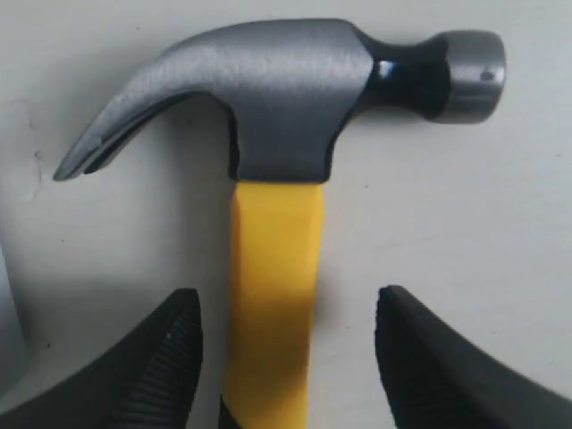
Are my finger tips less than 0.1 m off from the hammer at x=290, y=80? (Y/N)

Y

